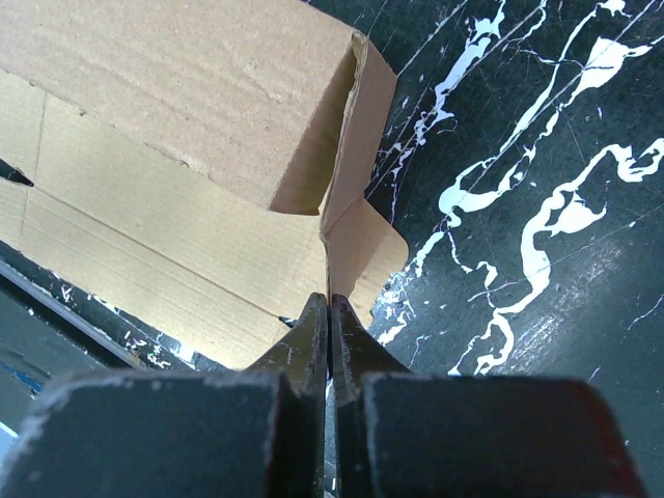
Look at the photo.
The depth of point column 119, row 147 is 8.8 inches.
The segment joining point column 334, row 293 and point column 599, row 154 has a length of 4.9 inches.
The straight-line distance between point column 119, row 147 and point column 48, row 22 is 4.8 inches.
Point column 599, row 154 is at a depth of 6.6 inches.
